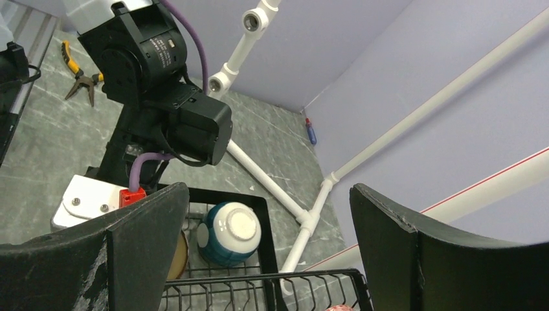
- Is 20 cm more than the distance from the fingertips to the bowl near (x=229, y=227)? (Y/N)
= N.
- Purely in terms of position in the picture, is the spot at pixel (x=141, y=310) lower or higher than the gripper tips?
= Lower.
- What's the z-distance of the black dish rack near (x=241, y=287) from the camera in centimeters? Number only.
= 51.2
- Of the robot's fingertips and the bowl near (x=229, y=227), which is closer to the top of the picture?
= The robot's fingertips.
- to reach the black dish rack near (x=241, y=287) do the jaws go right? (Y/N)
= N.
